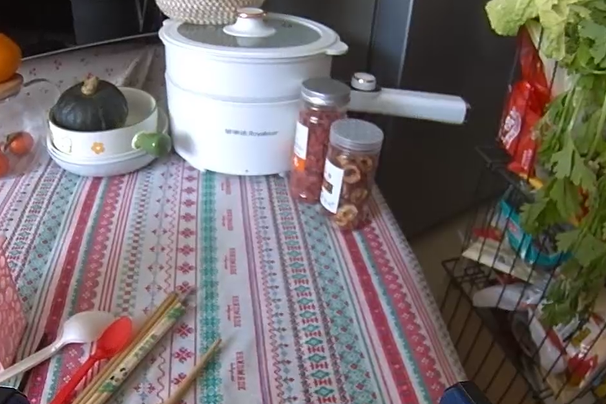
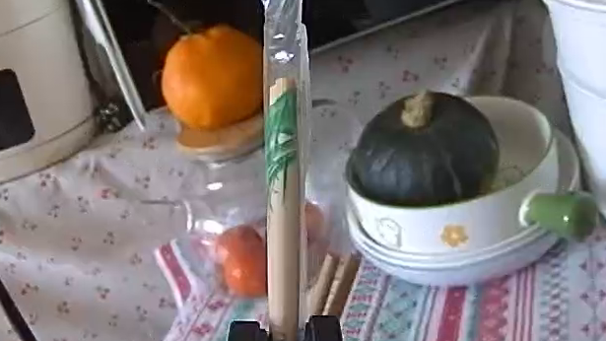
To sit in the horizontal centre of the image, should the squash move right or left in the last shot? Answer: left
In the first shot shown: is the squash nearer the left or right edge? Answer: left
